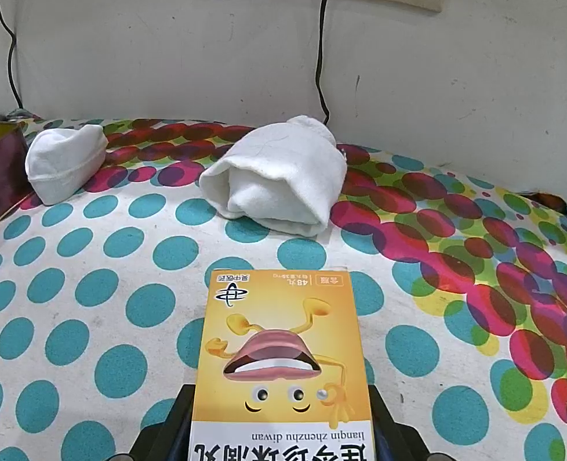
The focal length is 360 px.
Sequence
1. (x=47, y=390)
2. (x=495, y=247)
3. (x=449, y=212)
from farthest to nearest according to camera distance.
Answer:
(x=449, y=212) → (x=495, y=247) → (x=47, y=390)

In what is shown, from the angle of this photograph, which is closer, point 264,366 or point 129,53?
point 264,366

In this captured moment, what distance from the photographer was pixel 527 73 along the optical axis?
18.8 centimetres

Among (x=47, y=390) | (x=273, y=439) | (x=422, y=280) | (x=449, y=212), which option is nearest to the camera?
(x=273, y=439)

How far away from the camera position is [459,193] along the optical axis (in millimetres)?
225

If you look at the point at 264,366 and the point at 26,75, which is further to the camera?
the point at 26,75

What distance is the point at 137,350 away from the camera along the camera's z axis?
13.1 centimetres

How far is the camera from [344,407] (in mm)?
86

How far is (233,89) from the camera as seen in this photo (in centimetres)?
28.2

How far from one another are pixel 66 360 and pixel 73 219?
0.105m

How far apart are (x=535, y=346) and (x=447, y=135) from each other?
0.165m

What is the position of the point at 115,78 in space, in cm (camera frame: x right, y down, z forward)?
(-16.2, -15.9, 30.5)

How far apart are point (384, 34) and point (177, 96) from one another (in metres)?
0.184

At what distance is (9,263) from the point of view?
0.564 feet

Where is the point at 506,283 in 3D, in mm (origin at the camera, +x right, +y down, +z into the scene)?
(119, 22, 163)

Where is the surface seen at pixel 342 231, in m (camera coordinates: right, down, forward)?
(0.031, 0.000, 0.188)

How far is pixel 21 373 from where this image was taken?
11.9 centimetres

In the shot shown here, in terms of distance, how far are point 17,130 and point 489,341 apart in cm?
31.9

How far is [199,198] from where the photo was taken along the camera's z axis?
211 mm

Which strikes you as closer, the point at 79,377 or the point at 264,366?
the point at 264,366

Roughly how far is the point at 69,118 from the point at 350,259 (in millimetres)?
364

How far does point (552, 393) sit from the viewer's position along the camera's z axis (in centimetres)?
11.2

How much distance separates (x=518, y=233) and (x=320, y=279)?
0.159 meters
